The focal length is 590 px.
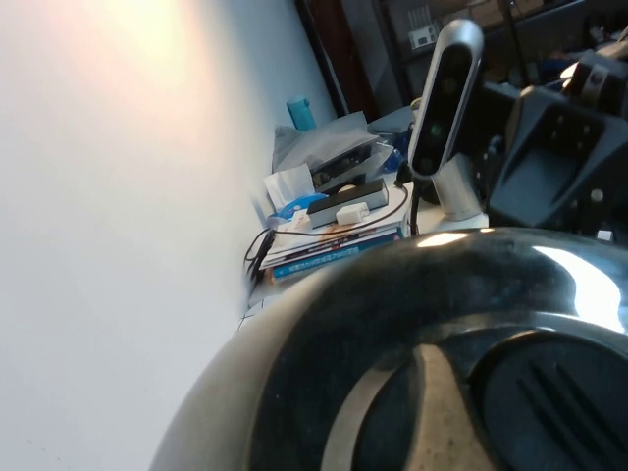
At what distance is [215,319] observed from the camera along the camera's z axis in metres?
1.113

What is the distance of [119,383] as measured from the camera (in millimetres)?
770

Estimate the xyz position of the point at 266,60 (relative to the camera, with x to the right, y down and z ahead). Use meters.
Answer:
(-0.169, -0.707, 2.288)

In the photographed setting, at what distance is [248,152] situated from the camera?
5.566ft

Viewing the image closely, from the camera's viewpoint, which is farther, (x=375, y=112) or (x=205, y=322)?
(x=375, y=112)

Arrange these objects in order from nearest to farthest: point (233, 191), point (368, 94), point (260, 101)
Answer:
point (233, 191)
point (260, 101)
point (368, 94)

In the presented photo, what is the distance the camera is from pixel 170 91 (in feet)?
4.112

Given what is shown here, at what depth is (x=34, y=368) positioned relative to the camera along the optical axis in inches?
25.31

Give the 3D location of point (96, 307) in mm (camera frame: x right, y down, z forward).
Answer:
(-279, 83, 778)

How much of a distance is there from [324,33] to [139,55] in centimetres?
279.9

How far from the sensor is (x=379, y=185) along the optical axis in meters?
1.433

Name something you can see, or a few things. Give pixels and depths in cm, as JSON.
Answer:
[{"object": "stacked books", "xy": [335, 241], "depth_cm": 131.1}]

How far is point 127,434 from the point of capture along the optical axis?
29.61 inches

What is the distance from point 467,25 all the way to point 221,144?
120.9cm

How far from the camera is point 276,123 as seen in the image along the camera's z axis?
7.002 feet

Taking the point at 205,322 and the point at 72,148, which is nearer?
the point at 72,148

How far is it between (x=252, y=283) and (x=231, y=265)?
0.104m

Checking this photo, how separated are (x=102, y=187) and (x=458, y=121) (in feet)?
2.215
